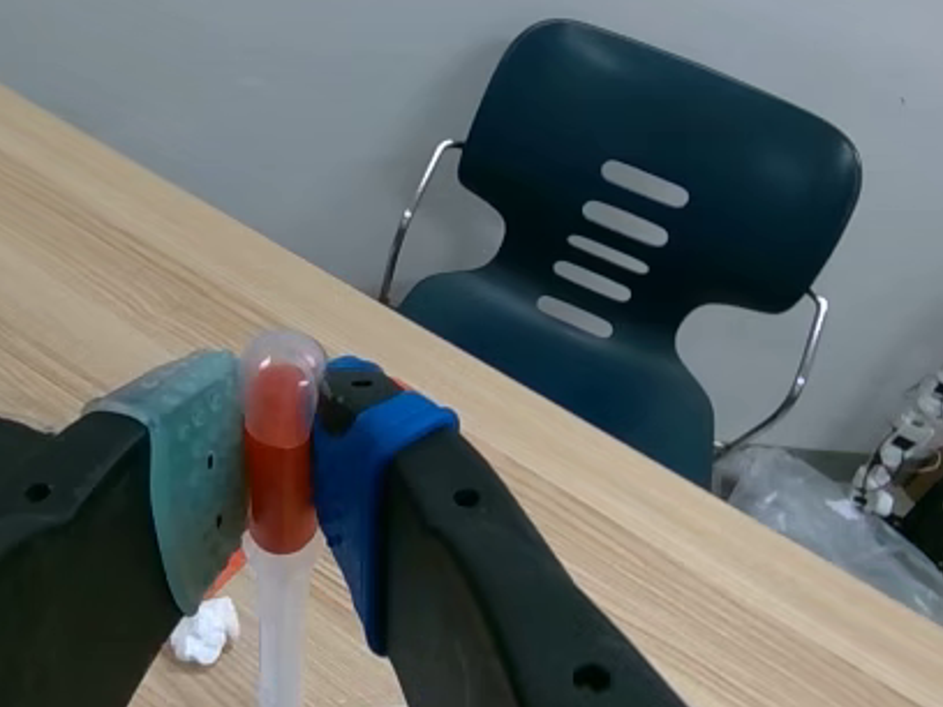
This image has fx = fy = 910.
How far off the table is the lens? 34.3 centimetres
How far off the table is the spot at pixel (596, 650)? 29.1 centimetres
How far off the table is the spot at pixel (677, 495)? 0.0 centimetres
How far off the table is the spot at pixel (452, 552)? 28.5 centimetres
